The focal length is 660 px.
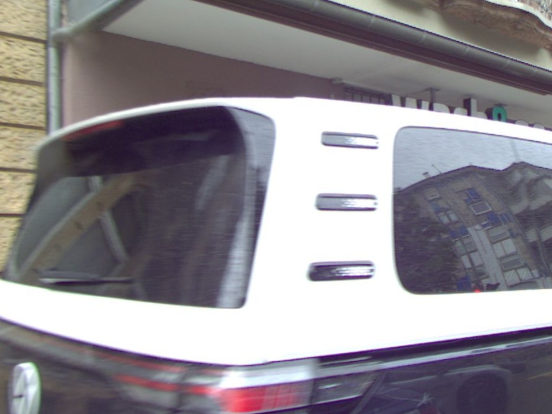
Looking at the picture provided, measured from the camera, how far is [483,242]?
7.38ft

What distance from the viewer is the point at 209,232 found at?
5.54ft

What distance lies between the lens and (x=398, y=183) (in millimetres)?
1721

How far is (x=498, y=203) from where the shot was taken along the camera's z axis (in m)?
1.96

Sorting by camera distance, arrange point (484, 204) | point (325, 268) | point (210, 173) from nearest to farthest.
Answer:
point (210, 173) → point (484, 204) → point (325, 268)

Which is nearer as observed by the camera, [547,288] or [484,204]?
[484,204]

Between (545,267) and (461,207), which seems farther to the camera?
(545,267)

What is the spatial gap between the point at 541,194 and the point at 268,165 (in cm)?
104

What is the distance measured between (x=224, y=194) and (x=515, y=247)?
0.94 m

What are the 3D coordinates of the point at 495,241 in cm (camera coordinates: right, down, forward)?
(72, 11, 210)

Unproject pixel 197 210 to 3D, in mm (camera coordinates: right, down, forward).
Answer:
(-182, 9, 1585)

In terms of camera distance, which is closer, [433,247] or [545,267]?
[433,247]

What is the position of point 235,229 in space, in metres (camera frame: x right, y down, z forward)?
(-0.09, 0.05, 1.47)

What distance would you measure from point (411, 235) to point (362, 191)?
18.9 inches

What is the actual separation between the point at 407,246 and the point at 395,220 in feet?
1.56

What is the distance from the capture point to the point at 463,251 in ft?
6.90

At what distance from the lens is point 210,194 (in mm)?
1739

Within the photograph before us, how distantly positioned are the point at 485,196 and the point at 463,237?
175mm

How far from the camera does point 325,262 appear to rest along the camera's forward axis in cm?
383

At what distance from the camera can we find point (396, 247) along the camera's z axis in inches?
86.6

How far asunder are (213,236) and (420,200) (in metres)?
0.57

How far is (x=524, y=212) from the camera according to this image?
2.16 m

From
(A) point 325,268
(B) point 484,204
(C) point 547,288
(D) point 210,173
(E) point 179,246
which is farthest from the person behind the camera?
(A) point 325,268
